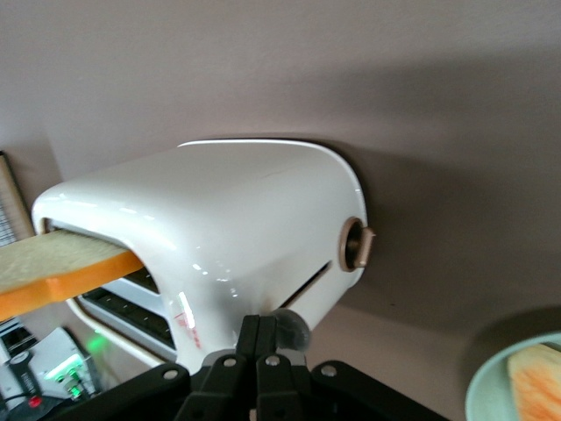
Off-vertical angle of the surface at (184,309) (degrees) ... 89
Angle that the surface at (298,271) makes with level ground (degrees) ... 89
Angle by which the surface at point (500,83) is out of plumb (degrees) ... 90
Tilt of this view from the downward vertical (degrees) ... 43
